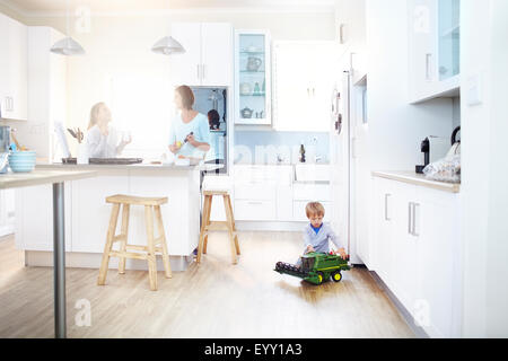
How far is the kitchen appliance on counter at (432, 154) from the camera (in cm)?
258.0
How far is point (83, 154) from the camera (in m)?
3.277
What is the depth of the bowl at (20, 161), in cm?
197.8
